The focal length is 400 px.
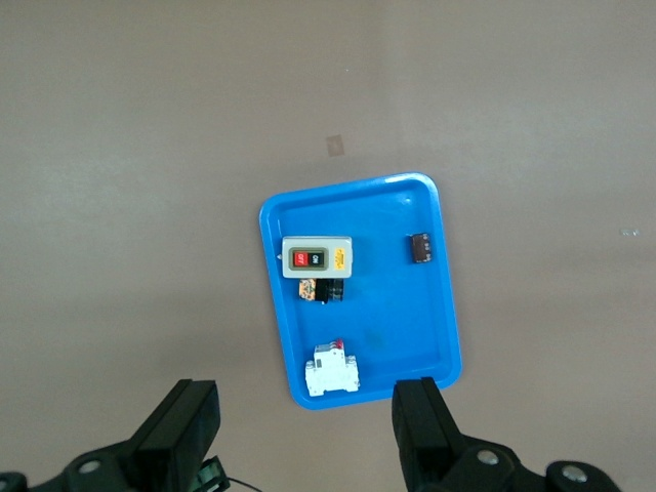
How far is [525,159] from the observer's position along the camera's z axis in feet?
1.981

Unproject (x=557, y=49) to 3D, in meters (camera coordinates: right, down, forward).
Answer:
(0.338, -0.300, 0.589)

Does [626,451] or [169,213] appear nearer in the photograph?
[169,213]

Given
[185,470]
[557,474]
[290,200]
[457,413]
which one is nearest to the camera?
[557,474]

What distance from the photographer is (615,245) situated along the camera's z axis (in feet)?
2.021

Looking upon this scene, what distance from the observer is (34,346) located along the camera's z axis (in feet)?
2.056

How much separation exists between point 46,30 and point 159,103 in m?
0.192

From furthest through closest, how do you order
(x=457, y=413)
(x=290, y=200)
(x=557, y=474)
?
(x=457, y=413) > (x=290, y=200) > (x=557, y=474)

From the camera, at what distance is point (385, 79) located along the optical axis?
0.591 m

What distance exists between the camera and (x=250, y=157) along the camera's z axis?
1.971 feet

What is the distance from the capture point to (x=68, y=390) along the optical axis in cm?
63.3

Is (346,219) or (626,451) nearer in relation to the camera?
(346,219)

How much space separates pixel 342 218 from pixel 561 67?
0.399m

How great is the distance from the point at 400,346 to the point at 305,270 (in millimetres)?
202

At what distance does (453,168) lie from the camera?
60.5 centimetres

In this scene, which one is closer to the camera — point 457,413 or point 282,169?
point 282,169

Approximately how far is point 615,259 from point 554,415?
0.269 meters

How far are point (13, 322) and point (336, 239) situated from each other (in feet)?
1.737

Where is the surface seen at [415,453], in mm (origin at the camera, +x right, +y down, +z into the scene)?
(29, 70, 135)

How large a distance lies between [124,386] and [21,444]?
0.646 feet

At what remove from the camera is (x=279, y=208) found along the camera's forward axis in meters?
0.587

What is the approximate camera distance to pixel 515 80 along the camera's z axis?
0.593m

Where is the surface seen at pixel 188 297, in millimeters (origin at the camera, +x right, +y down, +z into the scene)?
(-224, 74, 620)
